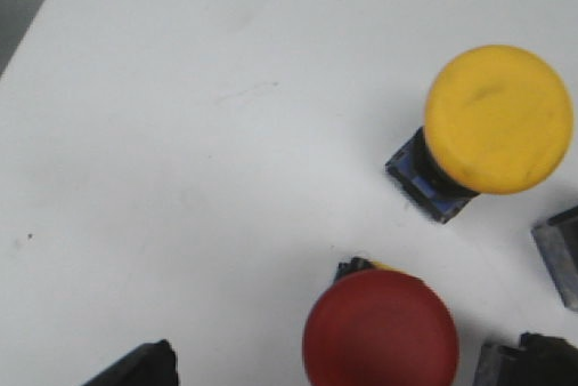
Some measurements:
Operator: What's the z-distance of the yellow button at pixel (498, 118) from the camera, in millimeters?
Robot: approximately 143 millimeters
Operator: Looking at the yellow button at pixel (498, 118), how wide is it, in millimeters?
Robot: approximately 38 millimeters
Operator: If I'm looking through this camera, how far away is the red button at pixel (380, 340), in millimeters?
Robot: approximately 137 millimeters
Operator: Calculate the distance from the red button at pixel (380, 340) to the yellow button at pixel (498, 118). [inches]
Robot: approximately 2.5 inches
